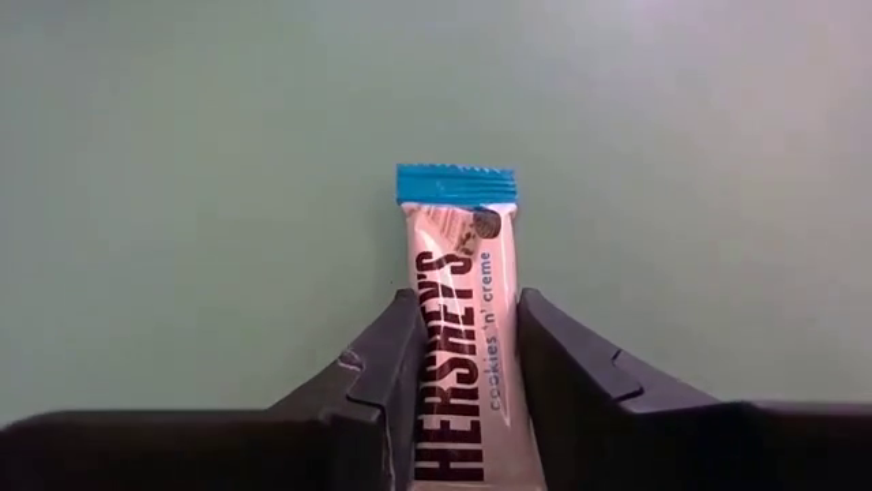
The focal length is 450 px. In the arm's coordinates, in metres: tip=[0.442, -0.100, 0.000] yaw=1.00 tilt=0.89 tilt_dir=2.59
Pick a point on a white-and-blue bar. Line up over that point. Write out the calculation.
White-and-blue bar: at (463, 328)
Going straight down, the gripper lands at: (477, 320)
Gap right in the image ≈ -0.004 m
Gap up in the image ≈ -0.005 m
Image right, in the arm's axes = (cos(yaw), sin(yaw)) = (cos(1.00), sin(1.00)) = (0.540, 0.841)
Image up, in the arm's axes = (-sin(yaw), cos(yaw)) = (-0.841, 0.540)
Move = gap right · image right + gap up · image up = -0.004 · (0.540, 0.841) + (-0.005) · (-0.841, 0.540) = (0.002, -0.006) m
Goal = tip + move = (0.442, -0.100) + (0.002, -0.006) = (0.444, -0.106) m
Length of the move = √(0.002² + (-0.006)²) = 0.006 m
Lined up before the move (within 0.02 m)? 0.006 < 0.02, so yes
